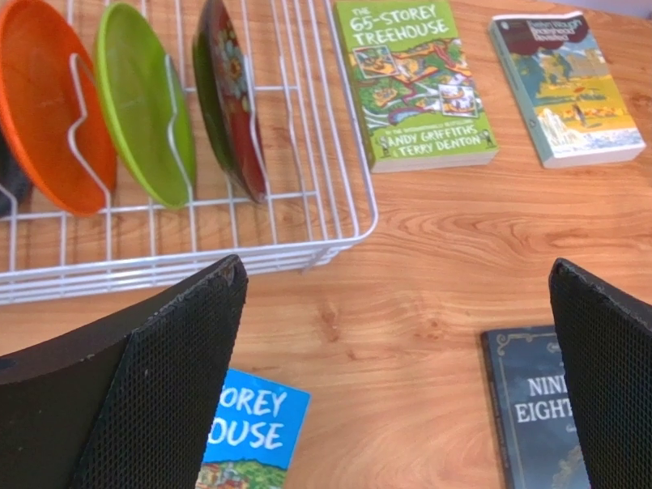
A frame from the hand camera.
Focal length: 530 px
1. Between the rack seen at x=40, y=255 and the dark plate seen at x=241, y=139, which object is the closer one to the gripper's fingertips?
The dark plate
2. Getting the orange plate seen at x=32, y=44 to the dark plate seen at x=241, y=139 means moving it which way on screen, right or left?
Right
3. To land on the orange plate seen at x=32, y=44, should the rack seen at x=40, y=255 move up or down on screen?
Up
